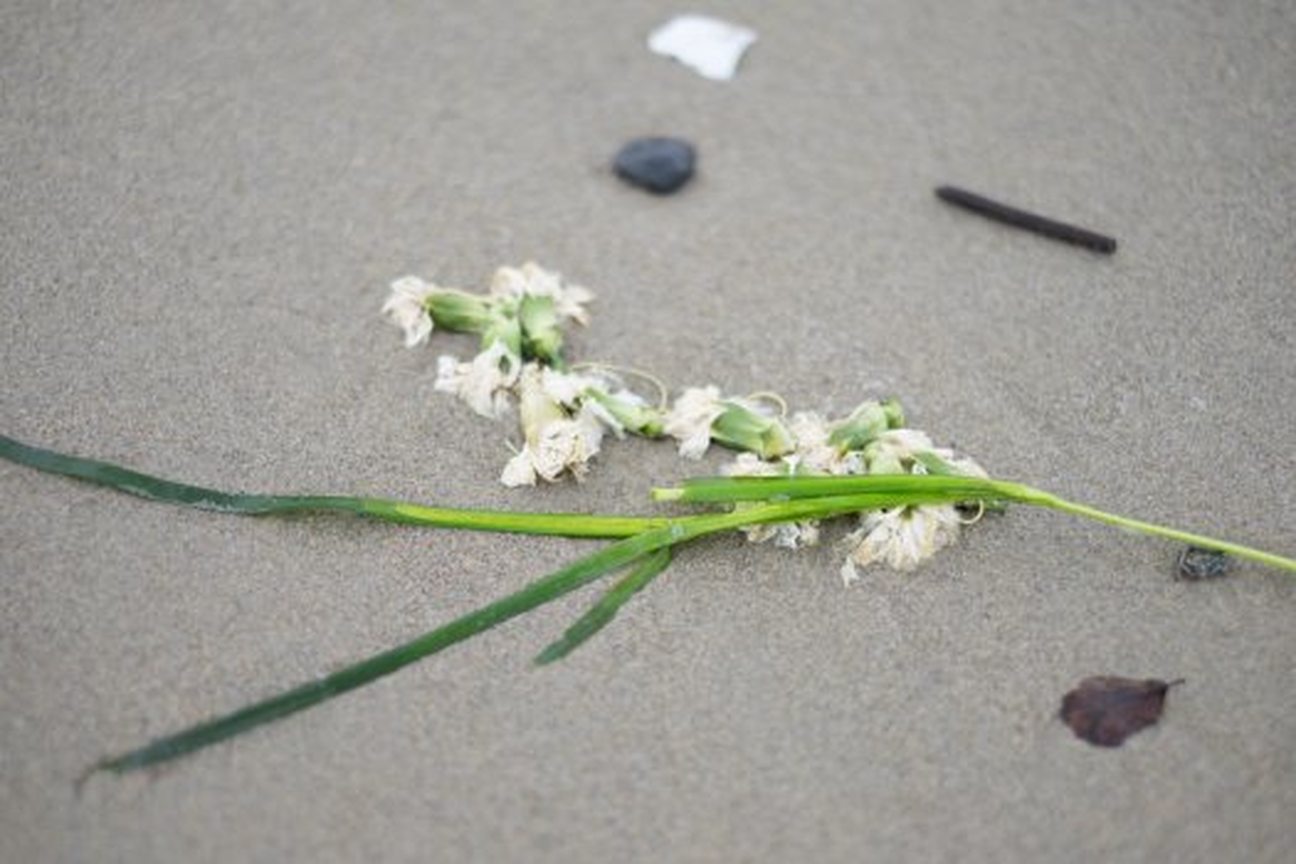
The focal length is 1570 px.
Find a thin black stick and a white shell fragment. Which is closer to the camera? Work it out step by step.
Thin black stick: at (1025, 220), depth ≈ 66.0 cm
White shell fragment: at (702, 45), depth ≈ 73.7 cm
Compare the depths: 66.0 < 73.7
Answer: thin black stick
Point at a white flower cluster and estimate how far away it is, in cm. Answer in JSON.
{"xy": [689, 418], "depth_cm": 57.3}
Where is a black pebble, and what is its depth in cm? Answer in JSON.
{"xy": [657, 164], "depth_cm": 67.5}
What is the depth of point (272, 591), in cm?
54.0
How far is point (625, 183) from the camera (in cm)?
68.3
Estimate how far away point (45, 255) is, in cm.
62.3
